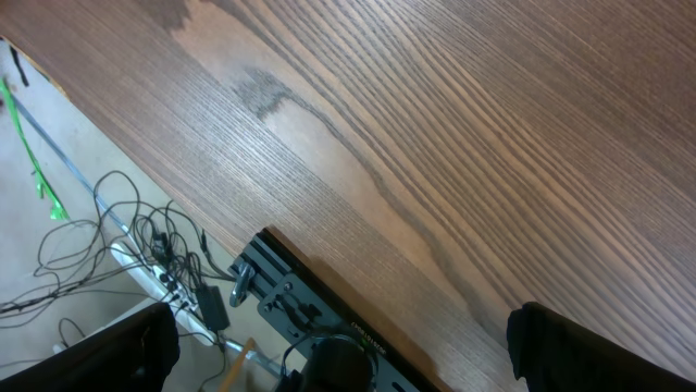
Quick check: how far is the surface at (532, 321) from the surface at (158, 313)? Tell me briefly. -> Straight line: 0.094 m.
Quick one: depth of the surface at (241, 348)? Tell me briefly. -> It's roughly 1.613 m from the lens.
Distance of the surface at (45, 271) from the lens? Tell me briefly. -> Maybe 1.856 m.
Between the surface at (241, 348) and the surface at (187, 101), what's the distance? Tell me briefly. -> 1.528 m
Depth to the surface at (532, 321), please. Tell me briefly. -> 0.088 m, roughly.
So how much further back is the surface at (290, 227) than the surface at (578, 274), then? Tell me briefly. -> It's 0.067 m deeper.
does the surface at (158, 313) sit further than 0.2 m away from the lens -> no
